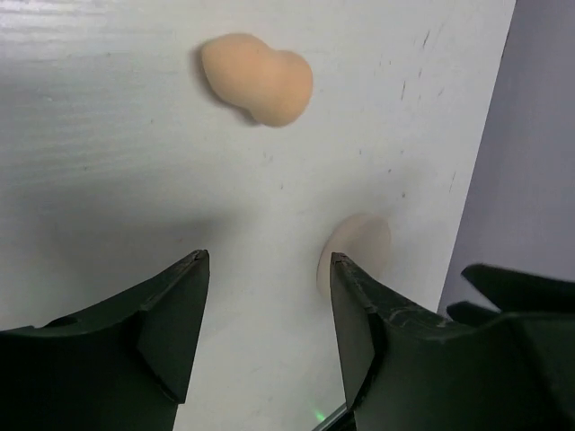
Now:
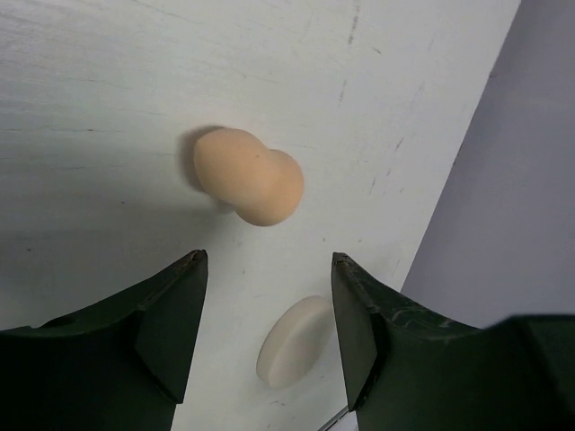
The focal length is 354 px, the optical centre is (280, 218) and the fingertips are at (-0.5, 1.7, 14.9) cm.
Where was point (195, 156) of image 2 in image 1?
[203, 64]
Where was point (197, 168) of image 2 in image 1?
[208, 77]
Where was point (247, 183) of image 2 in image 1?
[253, 82]
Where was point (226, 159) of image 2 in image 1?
[230, 58]
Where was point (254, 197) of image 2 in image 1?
[262, 97]
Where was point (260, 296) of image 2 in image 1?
[305, 212]
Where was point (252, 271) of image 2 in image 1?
[291, 185]
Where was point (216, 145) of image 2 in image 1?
[219, 48]
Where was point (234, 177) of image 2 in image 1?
[240, 75]
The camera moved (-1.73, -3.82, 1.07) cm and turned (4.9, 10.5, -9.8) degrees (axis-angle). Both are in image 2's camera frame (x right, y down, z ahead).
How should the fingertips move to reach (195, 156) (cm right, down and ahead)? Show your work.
Same point in image 1: (203, 64)
Lens distortion: small
With the camera's turn undone = (203, 64) rotated by (-4.9, -10.5, 9.8) degrees = (162, 76)
Disparity in y = 76 - 156 = -80 px
Pixels from centre = 76 - 218 = -142 px
Depth = (focal length · move down - pixels from centre · move ahead) / disparity = (354 · (-3.82) - (-142) · 1.07) / (-80) = (-1352.28 - (-151.94)) / (-80) = -1200.34 / (-80) = 15.0 cm
Right of the camera = (x - centre x) · depth / focal length = (195 - 280) · 15.0 / 354 = -3.6 cm
Down from the camera = (y - centre y) · depth / focal length = (156 - 218) · 15.0 / 354 = -2.6 cm
From the fingertips = (right, down, depth) - fingertips = (-3.6, -2.6, 15.0) - (-0.5, 1.7, 14.9) = (-3.1, -4.3, 0.1) cm
Would the fingertips close on that exact spot? no
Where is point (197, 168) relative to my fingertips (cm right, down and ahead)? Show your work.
Same point in image 1: (208, 77)
Lens distortion: small
With the camera's turn undone = (208, 77) rotated by (-4.9, -10.5, 9.8) degrees = (164, 89)
Disparity in y = 89 - 168 = -79 px
Pixels from centre = 89 - 218 = -129 px
Depth = (focal length · move down - pixels from centre · move ahead) / disparity = (354 · (-3.82) - (-129) · 1.07) / (-79) = (-1352.28 - (-138.03)) / (-79) = -1214.25 / (-79) = 15.4 cm
Right of the camera = (x - centre x) · depth / focal length = (197 - 280) · 15.4 / 354 = -3.6 cm
Down from the camera = (y - centre y) · depth / focal length = (168 - 218) · 15.4 / 354 = -2.2 cm
From the fingertips = (right, down, depth) - fingertips = (-3.6, -2.2, 15.4) - (-0.5, 1.7, 14.9) = (-3.1, -3.9, 0.5) cm
Would the fingertips close on that exact spot? no
